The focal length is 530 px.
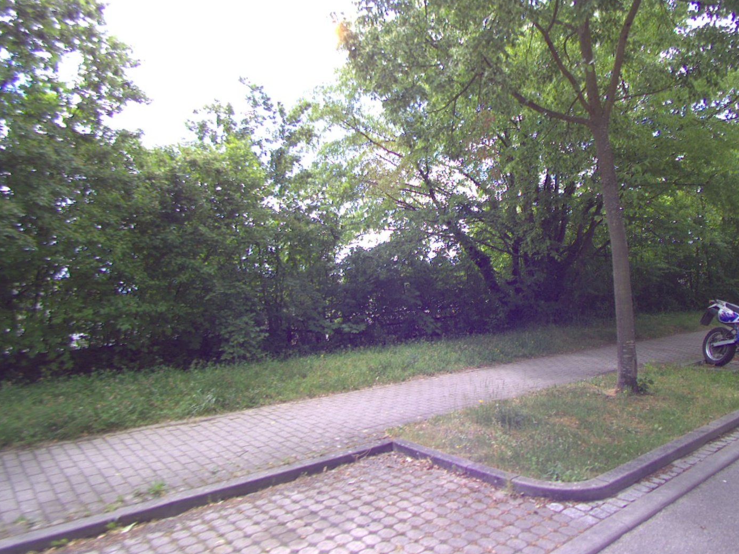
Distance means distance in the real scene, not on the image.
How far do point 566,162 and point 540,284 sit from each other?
6.59 m

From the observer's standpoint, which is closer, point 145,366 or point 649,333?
point 145,366

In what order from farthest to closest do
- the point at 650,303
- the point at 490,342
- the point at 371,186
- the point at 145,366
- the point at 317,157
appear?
the point at 650,303 > the point at 317,157 > the point at 371,186 > the point at 490,342 > the point at 145,366

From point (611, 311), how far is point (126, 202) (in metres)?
12.7

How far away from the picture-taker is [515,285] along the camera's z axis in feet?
45.0

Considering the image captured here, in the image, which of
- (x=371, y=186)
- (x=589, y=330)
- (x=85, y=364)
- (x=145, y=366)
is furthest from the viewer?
(x=371, y=186)

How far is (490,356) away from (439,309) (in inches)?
199

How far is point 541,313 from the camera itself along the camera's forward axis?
13.5 meters

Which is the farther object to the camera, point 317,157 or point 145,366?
point 317,157

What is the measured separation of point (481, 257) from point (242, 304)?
7456 millimetres

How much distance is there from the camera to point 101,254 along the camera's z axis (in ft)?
21.8

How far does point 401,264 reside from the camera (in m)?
14.1

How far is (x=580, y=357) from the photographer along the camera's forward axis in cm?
888

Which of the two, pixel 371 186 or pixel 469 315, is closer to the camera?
pixel 469 315

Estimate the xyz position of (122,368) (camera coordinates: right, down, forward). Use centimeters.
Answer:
(-377, 134, 816)

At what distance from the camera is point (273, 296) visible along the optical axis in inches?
457

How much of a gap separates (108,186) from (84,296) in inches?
69.6

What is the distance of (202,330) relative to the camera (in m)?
9.27

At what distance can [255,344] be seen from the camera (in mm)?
9799

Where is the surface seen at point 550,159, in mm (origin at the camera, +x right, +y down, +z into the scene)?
(2708, -1688, 7769)

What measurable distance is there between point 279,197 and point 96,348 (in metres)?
5.03

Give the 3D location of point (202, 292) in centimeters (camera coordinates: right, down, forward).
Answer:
(-277, 24, 884)

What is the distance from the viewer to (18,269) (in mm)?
6418
